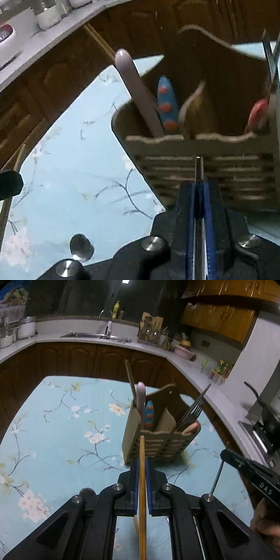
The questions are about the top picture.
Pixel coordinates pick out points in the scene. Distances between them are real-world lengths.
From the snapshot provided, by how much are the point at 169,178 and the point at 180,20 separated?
1298mm

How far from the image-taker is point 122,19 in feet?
4.998

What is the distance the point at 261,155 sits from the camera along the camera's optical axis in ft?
0.692

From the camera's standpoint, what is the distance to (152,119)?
27.9 cm

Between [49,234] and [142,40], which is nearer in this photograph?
[49,234]

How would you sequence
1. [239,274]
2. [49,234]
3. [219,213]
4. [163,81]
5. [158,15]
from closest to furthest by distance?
[239,274], [219,213], [163,81], [49,234], [158,15]

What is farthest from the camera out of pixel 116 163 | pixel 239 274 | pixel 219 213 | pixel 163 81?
pixel 116 163

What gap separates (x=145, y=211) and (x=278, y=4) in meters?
1.216

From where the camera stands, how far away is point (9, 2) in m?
1.533

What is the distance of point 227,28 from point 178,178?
1.250 metres

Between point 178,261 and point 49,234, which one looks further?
point 49,234

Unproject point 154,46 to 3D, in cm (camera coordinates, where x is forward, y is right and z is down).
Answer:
(156.0, 7.5, -54.6)

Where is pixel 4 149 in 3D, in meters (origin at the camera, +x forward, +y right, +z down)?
(1.079, -0.581, 0.052)

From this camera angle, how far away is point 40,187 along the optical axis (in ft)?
1.532

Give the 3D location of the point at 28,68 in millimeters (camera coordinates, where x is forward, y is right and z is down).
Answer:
(1157, -517, -305)

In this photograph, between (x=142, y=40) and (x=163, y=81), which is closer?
(x=163, y=81)

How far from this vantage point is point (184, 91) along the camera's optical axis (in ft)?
0.886

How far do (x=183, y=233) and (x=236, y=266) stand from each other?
0.073 ft

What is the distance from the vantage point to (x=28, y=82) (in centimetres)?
116.4

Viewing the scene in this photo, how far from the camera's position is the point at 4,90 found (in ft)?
3.495

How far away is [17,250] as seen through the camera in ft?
1.237

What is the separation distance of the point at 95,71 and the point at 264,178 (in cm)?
138.7

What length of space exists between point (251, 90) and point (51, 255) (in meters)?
0.323
